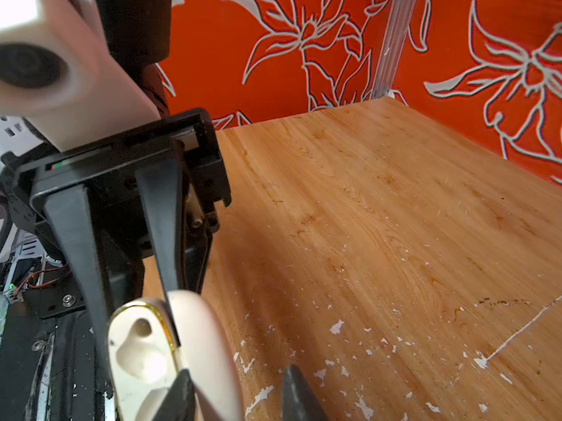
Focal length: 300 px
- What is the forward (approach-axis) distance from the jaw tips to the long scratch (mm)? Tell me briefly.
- Along the tool axis, the long scratch sits beyond the tool tip by 145 millimetres.
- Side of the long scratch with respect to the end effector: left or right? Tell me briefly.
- With respect to the fingers, the long scratch is located on the right.
